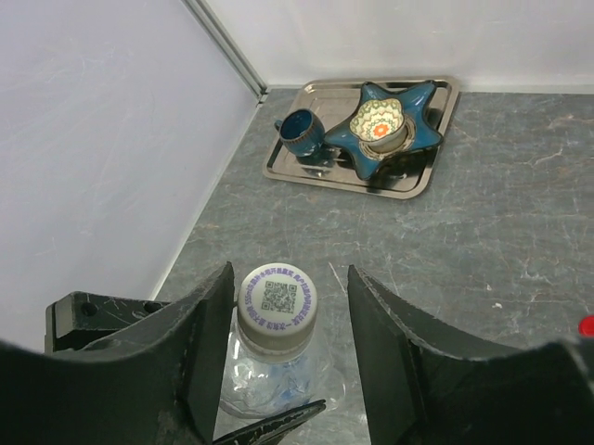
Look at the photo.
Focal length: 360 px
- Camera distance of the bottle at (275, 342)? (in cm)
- 13.0 cm
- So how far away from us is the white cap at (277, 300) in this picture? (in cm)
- 13.3 cm
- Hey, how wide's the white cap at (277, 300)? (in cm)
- 2.9 cm
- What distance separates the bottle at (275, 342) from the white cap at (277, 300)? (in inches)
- 0.6 in
